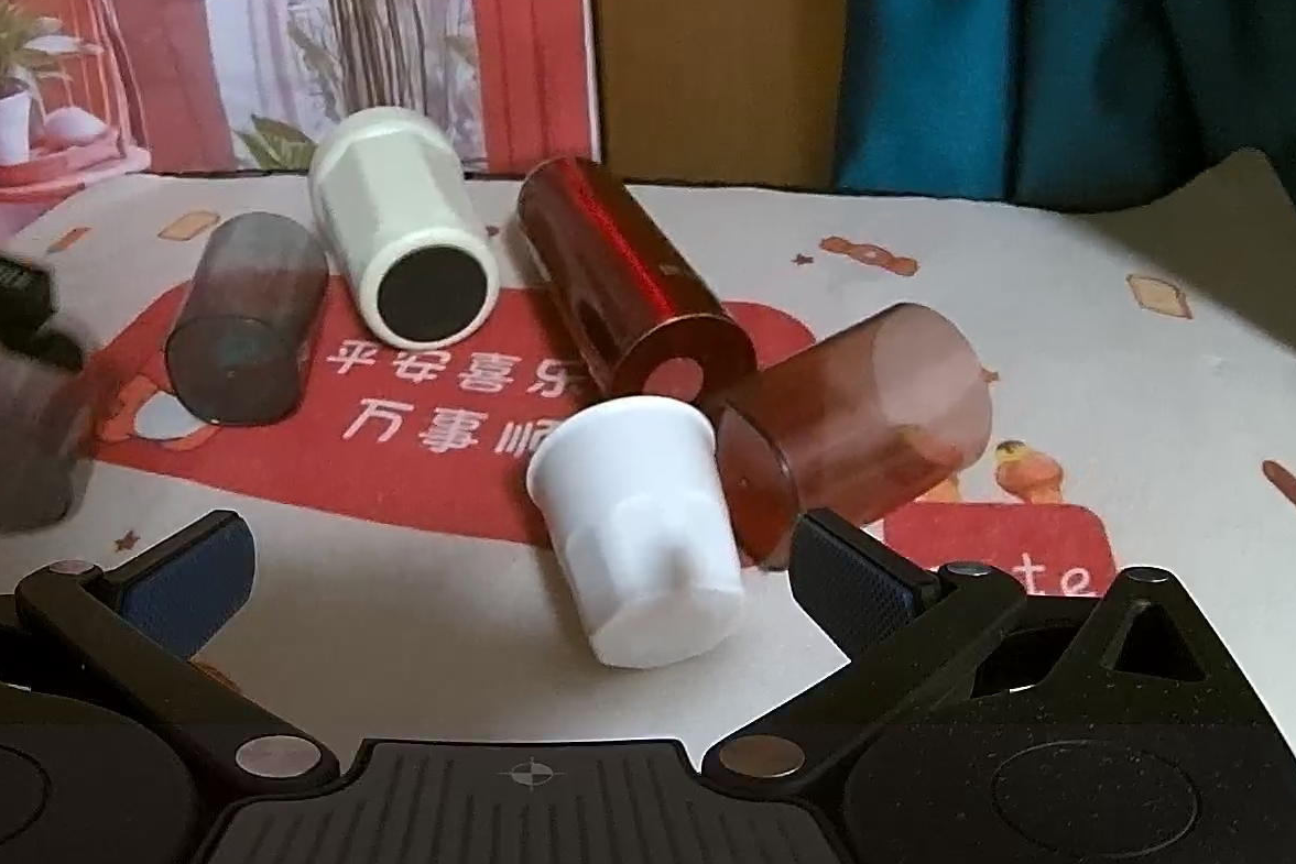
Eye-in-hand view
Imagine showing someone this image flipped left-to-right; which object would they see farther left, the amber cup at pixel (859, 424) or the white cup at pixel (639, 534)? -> the amber cup
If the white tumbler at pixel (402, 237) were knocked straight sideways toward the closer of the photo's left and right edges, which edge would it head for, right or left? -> left
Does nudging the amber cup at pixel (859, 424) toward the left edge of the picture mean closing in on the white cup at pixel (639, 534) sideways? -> yes
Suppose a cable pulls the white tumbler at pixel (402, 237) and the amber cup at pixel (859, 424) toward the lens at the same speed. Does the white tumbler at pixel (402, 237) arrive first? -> no
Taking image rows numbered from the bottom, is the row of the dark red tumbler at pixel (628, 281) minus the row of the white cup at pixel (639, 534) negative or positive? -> positive
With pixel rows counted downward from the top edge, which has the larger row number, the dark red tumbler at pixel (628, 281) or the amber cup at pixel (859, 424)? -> the amber cup
